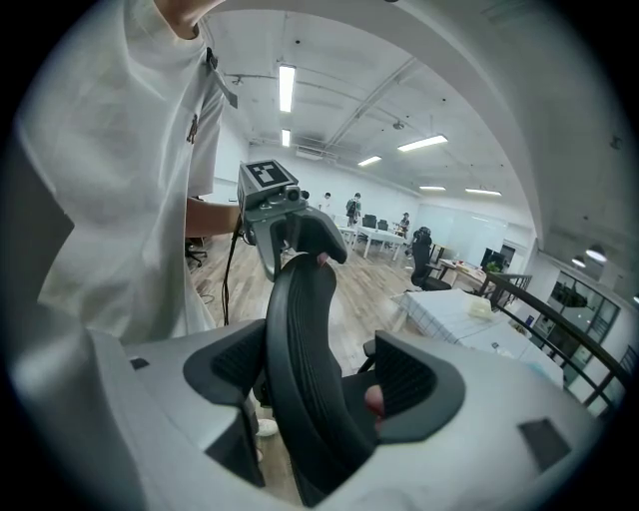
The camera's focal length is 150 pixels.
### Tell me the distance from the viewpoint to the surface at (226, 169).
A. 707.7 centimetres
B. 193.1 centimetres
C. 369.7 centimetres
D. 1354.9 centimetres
C

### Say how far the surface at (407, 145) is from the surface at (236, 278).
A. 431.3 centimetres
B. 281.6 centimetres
A

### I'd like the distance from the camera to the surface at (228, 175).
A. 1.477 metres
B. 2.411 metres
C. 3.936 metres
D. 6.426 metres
C

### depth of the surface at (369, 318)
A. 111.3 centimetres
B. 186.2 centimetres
B

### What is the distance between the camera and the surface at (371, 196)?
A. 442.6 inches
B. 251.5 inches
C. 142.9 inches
B

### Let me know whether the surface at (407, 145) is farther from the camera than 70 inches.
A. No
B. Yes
B

